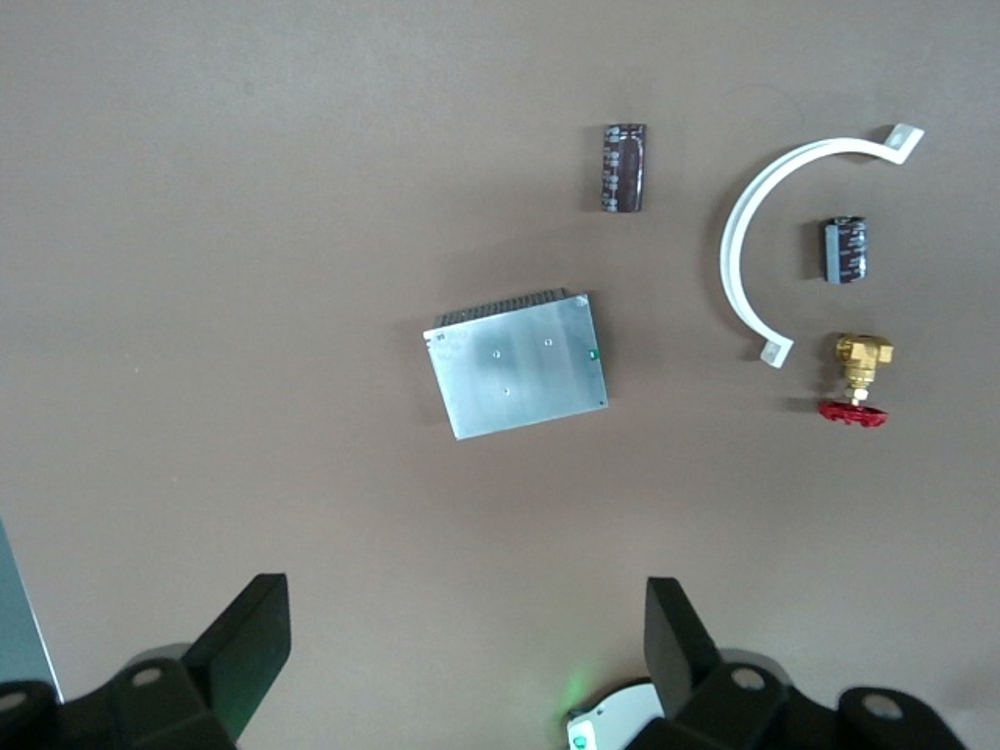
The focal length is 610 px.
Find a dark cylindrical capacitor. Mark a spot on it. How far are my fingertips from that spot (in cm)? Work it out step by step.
Where the fingertips would meet: pixel (466, 610), depth: about 16.4 cm
Dark cylindrical capacitor: pixel (627, 136), depth: about 43.4 cm
Ahead = object depth - fingertip depth = 43.4 - 16.4 = 27.0 cm
Right of the fingertips: about 9.8 cm
Down from the fingertips: about -23.9 cm
Distance = sqrt(ahead^2 + right^2 + down^2) = sqrt(27.0^2 + 9.8^2 + (-23.9)^2) = 37.4 cm
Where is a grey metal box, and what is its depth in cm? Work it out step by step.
Location: (516, 363)
Edges: (437, 379), (597, 344)
Apparent span = sqrt((597 - 437)^2 + (379 - 344)^2) = 164 px
Actual span: about 13.0 cm
Distance = focal length * actual span / apparent span = 610 * 13.0 / 164 = 48.4 cm
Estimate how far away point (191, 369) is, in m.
0.524
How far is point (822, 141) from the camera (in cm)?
45.1
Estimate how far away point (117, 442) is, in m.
0.550
